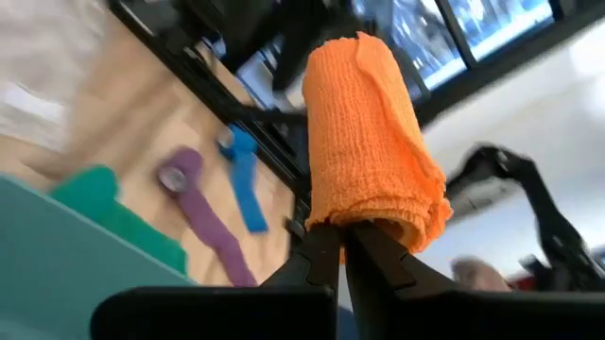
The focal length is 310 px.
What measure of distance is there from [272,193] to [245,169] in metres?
0.10

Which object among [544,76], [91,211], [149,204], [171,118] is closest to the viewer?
[91,211]

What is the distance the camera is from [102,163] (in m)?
0.33

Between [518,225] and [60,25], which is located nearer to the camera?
[60,25]

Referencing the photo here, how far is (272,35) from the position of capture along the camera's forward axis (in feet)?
0.73

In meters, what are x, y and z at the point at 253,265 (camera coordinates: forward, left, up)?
(0.456, 0.077, -0.138)

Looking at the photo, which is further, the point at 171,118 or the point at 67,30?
the point at 171,118

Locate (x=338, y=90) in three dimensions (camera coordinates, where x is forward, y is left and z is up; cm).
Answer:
(12.2, -1.3, 3.3)

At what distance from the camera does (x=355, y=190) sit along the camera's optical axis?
0.10 meters

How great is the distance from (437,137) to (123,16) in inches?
113.93

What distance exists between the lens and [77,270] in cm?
19.2

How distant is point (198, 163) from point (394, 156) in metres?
0.34

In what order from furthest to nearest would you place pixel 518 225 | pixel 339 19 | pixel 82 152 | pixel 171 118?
pixel 518 225 > pixel 171 118 > pixel 82 152 > pixel 339 19

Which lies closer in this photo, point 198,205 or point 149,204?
point 149,204

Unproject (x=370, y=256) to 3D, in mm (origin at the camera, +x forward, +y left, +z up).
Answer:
(69, -15, -19)

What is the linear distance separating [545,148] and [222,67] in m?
3.25

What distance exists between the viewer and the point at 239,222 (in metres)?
0.48

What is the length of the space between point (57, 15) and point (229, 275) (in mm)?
355

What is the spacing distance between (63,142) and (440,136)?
9.955ft

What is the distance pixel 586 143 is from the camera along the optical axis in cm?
275.8

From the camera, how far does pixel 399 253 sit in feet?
0.23

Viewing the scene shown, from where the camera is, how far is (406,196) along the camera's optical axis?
0.09 metres

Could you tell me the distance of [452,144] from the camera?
293.2cm
